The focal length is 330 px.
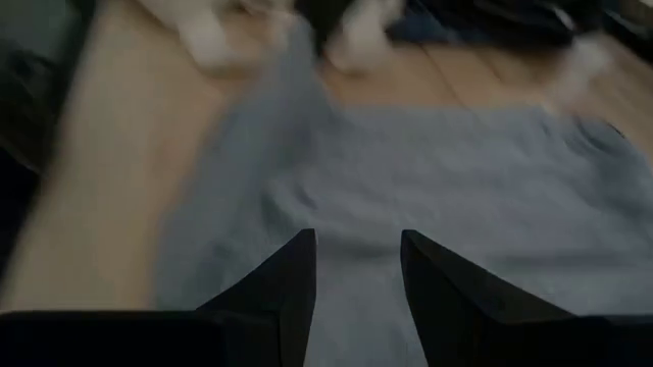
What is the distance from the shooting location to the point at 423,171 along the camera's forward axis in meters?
0.261

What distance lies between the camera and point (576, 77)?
16.45 inches

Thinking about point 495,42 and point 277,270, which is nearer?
point 277,270

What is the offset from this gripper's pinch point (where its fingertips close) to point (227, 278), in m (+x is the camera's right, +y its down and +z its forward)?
(-0.066, 0.033, 0.072)

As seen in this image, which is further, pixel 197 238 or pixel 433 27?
pixel 433 27

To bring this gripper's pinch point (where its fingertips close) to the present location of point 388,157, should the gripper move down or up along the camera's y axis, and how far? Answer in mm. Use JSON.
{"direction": "up", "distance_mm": 40}

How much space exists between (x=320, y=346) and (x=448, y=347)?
0.112m

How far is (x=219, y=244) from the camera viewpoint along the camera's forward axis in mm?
193

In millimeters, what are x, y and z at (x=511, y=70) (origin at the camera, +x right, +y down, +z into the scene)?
(221, -137, 394)

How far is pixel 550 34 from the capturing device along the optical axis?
413mm

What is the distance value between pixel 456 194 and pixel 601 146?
0.630ft

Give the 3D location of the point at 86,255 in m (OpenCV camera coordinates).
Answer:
(-0.128, 0.037, 0.175)

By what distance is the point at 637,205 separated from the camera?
280 millimetres

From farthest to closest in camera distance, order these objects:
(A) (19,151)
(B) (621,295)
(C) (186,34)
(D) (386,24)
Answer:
1. (D) (386,24)
2. (C) (186,34)
3. (B) (621,295)
4. (A) (19,151)

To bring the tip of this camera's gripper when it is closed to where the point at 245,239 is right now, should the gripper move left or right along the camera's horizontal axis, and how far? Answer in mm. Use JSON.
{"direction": "left", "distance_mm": 60}

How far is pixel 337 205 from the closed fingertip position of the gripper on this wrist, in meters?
0.117

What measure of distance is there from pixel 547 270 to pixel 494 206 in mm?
55

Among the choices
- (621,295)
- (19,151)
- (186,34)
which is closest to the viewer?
(19,151)

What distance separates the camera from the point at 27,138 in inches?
7.22

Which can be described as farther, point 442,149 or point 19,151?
point 442,149

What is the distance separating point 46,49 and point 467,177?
0.349 metres

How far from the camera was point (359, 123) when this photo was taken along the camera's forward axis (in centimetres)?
28.2

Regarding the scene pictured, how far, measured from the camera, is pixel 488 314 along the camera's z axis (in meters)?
0.058

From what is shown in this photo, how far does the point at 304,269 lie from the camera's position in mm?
78

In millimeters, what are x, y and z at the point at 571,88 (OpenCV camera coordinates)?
(298, -118, 399)

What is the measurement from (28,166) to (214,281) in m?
0.123

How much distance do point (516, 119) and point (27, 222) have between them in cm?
39.3
